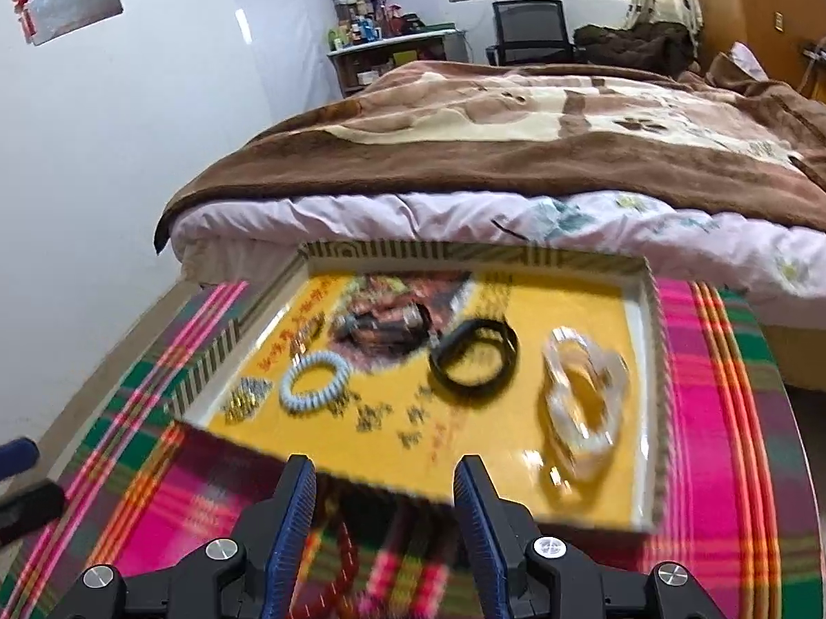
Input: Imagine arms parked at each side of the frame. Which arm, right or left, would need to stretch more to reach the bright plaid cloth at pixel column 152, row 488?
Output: right
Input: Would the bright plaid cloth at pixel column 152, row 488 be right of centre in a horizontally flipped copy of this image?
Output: yes
